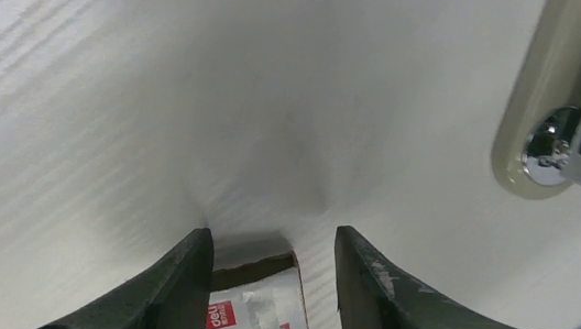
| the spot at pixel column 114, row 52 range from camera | 12 cm |
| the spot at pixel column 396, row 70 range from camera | 15 cm |
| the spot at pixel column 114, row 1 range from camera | 12 cm |
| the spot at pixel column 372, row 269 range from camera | 10 cm |
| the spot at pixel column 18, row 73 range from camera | 12 cm |
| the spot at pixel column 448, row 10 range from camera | 14 cm |
